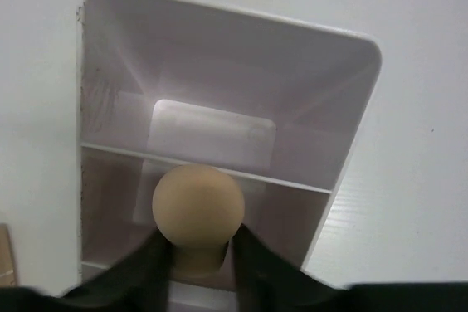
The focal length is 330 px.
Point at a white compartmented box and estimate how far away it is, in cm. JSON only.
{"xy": [177, 91], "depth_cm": 20.7}
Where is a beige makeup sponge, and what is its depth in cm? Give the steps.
Location: (197, 200)
Endpoints: (152, 200), (231, 236)
Size in the image = √((231 - 152)² + (236 - 200)²) = 87 px
Actual size ≈ 3.0 cm
Depth = focal length × actual size / size in the image = 330 × 3.0 / 87 = 11.4 cm
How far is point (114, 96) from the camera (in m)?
0.146
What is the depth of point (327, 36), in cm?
9.8
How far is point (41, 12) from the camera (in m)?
0.222
